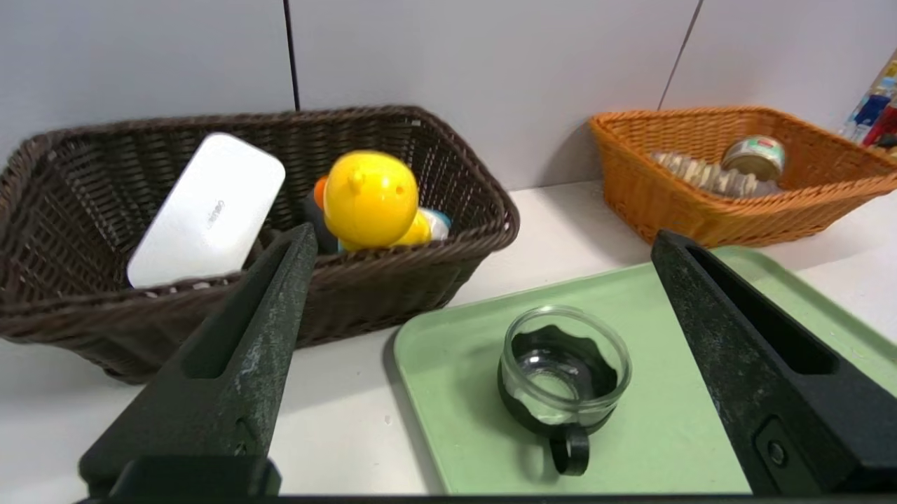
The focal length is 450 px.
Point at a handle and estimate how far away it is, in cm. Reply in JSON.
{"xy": [568, 445], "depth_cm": 24.7}
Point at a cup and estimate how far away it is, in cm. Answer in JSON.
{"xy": [565, 365], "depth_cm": 31.3}
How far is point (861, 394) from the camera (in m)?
0.069
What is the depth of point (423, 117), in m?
0.396
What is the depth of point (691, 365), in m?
0.339
